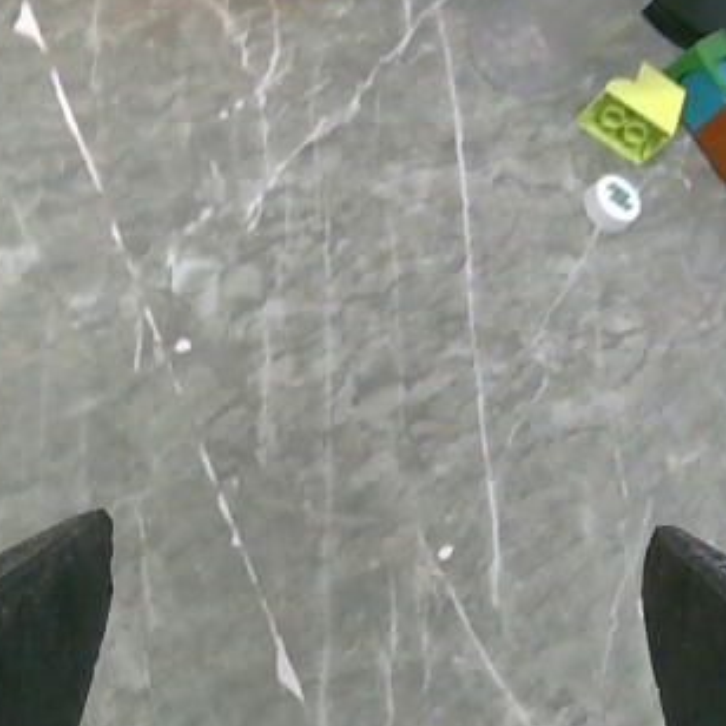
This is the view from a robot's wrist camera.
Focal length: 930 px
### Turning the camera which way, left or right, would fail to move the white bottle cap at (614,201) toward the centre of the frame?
Left

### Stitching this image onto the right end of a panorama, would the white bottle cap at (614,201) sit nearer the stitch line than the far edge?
No

